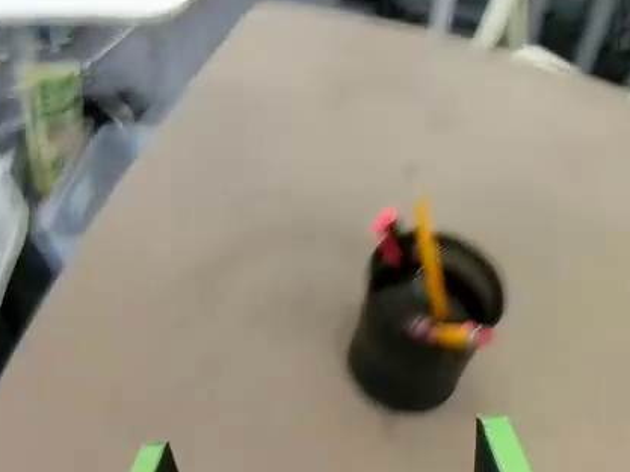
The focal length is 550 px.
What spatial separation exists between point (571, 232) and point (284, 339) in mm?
300

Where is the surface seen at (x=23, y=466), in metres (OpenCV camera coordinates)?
(-0.196, 0.149, 0.307)

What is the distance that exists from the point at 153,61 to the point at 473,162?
7.281ft

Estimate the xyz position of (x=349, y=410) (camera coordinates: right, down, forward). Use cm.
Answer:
(2.4, 11.7, 35.7)

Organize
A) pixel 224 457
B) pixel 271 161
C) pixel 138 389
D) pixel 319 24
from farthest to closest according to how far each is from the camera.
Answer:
1. pixel 319 24
2. pixel 271 161
3. pixel 138 389
4. pixel 224 457

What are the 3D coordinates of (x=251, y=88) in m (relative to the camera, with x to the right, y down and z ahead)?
(-0.071, -0.168, 0.605)

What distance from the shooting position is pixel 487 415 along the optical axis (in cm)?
36.1

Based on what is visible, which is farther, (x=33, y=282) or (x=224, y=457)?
(x=33, y=282)

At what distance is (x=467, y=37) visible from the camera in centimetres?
252.3

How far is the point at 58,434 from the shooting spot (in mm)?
325

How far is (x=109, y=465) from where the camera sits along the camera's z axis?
316mm

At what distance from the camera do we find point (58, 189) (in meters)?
1.54

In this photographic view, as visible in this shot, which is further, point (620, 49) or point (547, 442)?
point (620, 49)

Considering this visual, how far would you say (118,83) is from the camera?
7.520 feet

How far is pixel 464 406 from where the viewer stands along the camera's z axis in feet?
1.20

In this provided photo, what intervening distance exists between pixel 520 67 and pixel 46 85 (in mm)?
1415

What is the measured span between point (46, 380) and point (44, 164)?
141.4cm

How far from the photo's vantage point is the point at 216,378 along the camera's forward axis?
36.5cm

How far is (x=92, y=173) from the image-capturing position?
1.69 metres

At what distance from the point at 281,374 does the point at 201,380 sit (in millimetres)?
56

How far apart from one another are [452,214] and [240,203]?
191mm

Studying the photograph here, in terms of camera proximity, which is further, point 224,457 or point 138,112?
point 138,112

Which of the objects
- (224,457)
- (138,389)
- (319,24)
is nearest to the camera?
(224,457)
